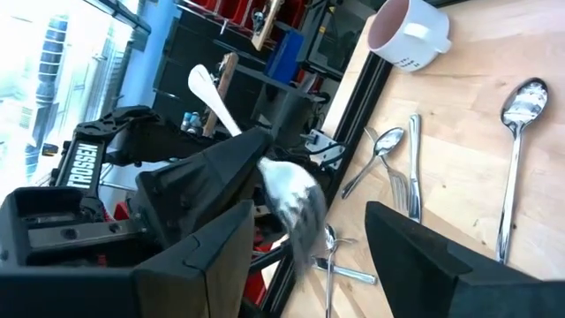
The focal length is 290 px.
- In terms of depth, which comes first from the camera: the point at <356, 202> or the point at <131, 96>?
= point at <356, 202>
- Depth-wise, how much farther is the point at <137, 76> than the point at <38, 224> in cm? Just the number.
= 394.4
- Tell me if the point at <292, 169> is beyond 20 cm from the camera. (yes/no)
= no
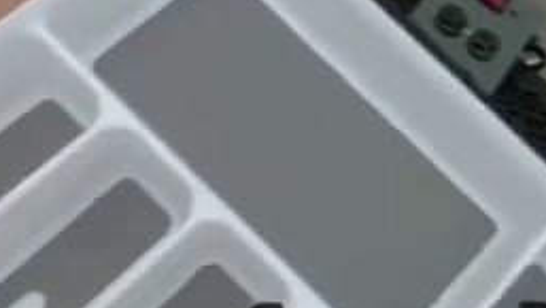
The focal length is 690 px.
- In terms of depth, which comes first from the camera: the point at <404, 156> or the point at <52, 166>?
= point at <52, 166>
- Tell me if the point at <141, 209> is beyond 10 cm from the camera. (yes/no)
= yes
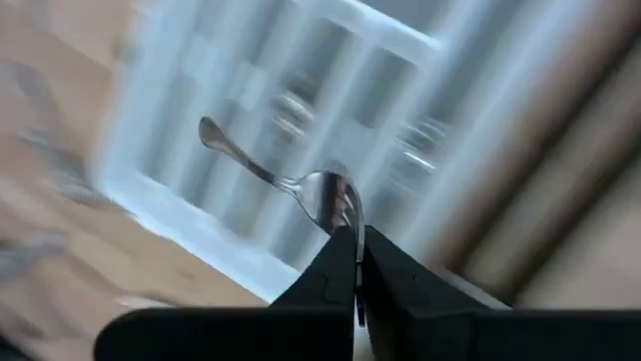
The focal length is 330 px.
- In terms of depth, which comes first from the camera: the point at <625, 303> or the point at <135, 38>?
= point at <625, 303>
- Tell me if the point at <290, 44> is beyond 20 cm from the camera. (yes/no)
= yes
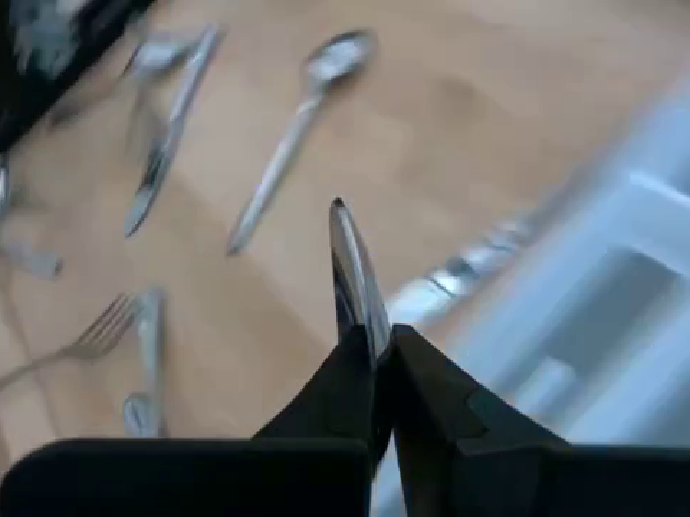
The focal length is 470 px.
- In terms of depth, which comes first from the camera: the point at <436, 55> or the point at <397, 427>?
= point at <397, 427>
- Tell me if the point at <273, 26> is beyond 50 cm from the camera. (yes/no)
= no
